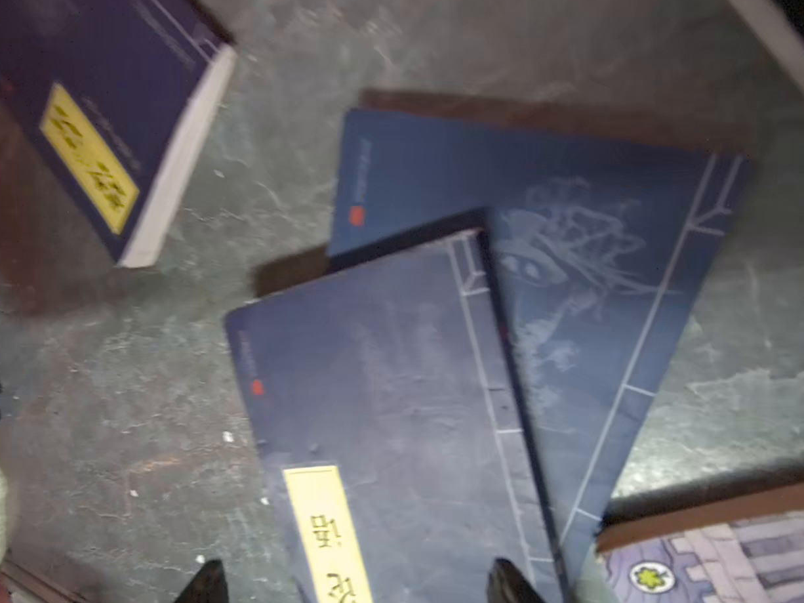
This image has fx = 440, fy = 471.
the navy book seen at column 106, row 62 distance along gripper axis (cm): 22.2
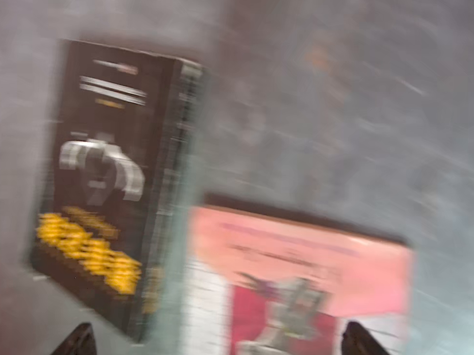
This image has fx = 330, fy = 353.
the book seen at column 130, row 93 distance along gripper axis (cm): 19.4
